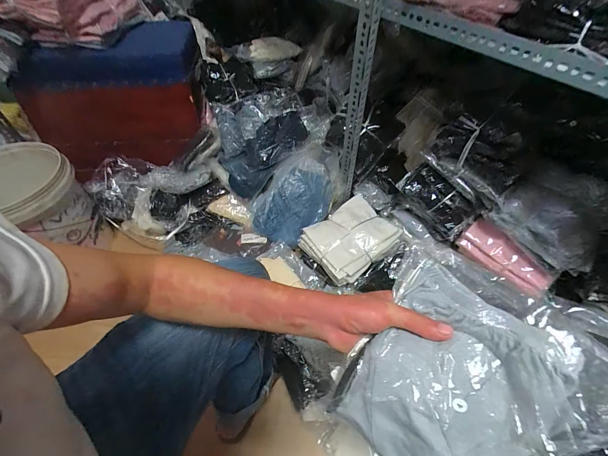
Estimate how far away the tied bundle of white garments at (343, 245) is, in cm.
97.2
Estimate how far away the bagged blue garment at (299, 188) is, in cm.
103.6
